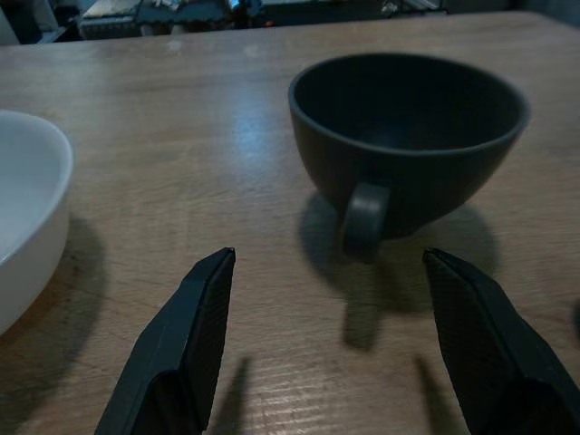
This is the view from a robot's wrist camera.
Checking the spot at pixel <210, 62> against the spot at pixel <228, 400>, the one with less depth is the spot at pixel <228, 400>.
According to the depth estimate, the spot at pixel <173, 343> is 6.8 cm from the camera.
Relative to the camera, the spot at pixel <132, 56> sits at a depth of 36.4 cm.
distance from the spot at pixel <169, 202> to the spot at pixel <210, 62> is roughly 20.4 cm
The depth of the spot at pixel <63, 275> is 16.3 cm.
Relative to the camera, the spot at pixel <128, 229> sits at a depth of 18.2 cm.
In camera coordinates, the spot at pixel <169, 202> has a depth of 19.7 cm.
